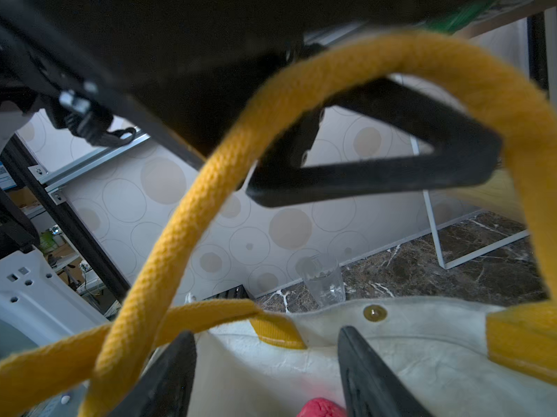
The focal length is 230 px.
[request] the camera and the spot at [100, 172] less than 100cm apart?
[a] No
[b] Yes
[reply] b
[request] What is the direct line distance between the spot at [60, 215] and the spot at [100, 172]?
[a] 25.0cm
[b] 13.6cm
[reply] b
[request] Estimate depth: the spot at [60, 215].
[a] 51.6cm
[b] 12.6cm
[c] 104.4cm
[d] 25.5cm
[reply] a
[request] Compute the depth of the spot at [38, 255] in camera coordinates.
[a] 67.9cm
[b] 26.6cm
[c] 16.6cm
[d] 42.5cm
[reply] b
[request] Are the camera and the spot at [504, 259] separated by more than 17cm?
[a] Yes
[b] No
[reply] a
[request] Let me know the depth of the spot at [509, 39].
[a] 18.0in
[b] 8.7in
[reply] a
